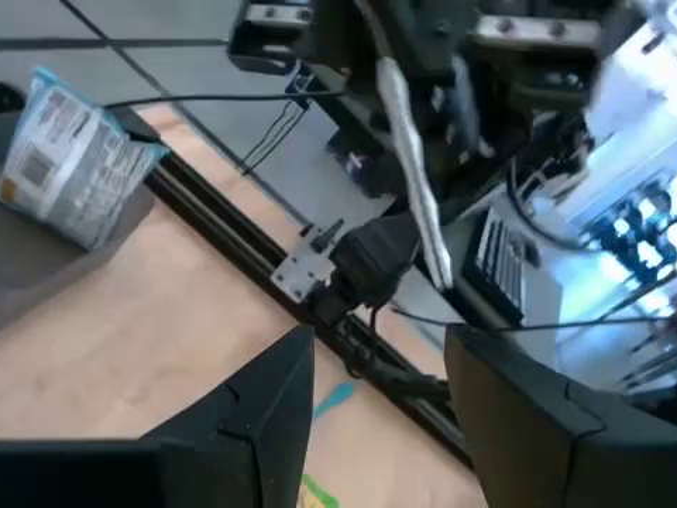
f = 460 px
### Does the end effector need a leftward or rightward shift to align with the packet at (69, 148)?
Left.

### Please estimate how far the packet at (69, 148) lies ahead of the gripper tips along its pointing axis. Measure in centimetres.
About 29.9 cm.

